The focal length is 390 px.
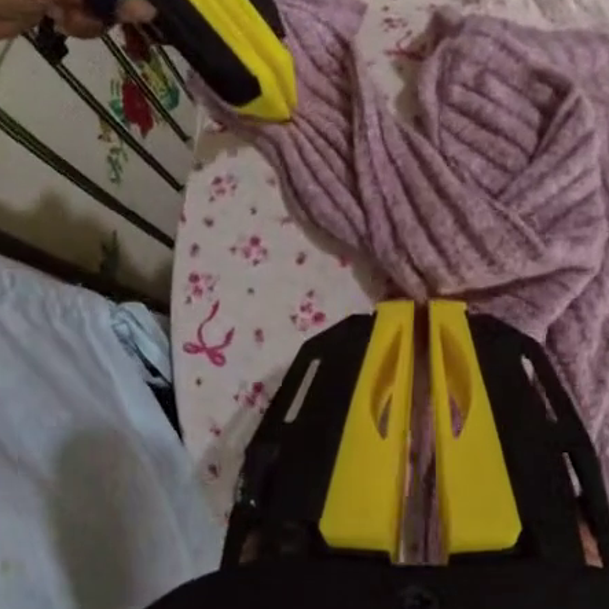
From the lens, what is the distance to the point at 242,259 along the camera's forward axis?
171 mm

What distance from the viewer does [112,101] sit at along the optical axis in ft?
1.94

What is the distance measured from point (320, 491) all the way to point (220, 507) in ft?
0.33

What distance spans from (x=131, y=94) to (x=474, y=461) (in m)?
0.79

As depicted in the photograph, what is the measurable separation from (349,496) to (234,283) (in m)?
0.12

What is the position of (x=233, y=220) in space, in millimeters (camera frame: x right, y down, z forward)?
(-34, -38, 178)

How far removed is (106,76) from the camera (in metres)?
0.56

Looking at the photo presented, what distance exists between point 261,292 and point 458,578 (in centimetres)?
13.4

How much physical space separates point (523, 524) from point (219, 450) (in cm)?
12.4

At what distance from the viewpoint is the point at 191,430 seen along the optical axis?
0.16 metres

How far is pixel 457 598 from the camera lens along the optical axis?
0.04m

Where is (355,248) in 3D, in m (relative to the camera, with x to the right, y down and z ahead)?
(0.020, -0.023, 0.158)

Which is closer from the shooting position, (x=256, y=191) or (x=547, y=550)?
(x=547, y=550)

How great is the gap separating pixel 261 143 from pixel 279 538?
0.17 meters

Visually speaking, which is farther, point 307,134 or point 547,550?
point 307,134

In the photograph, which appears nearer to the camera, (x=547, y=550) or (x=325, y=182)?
(x=547, y=550)

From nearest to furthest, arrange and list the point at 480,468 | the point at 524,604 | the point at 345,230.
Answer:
the point at 524,604 → the point at 480,468 → the point at 345,230

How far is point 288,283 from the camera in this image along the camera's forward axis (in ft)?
0.53

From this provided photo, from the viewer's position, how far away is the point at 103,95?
22.31 inches

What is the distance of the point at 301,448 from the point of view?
0.08 metres

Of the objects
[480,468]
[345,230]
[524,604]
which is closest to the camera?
[524,604]

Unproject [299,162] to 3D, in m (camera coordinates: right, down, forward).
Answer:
(-0.005, -0.064, 0.172)

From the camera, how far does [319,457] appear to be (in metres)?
0.07
